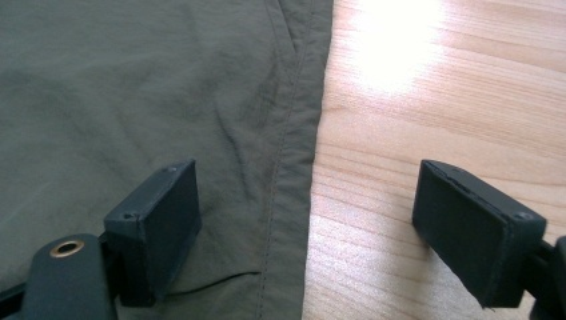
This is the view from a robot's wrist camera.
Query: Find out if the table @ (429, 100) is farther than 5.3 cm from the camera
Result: yes
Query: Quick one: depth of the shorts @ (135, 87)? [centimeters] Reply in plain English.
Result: Roughly 13.6 cm.
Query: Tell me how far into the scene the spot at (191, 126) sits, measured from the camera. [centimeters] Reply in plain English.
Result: It's roughly 12.5 cm from the lens.
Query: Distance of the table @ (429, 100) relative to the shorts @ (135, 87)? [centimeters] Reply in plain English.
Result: Close to 13.5 cm.
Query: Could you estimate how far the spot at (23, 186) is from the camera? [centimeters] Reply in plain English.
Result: 11.3 cm, roughly.
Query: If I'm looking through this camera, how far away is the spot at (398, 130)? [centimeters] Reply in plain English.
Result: About 12.3 cm.
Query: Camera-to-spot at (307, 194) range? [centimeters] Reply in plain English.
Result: I'd say 10.9 cm.
